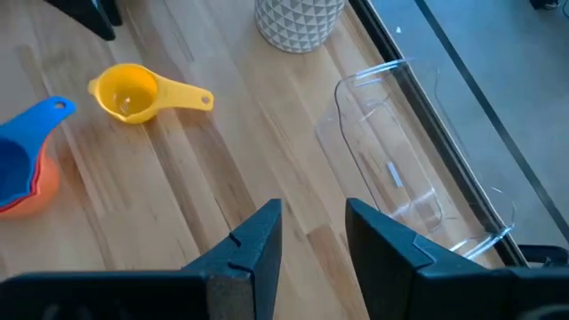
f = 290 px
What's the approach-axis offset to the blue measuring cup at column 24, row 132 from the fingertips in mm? 186
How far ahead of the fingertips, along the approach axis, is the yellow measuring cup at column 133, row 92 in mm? 298
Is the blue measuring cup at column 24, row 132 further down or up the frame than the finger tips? up
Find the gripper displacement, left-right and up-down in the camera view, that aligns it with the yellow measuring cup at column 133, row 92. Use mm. 223 left; 5 up
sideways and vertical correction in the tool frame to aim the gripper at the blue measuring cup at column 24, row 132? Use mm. 283 left; 20 down
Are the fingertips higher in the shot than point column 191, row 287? yes
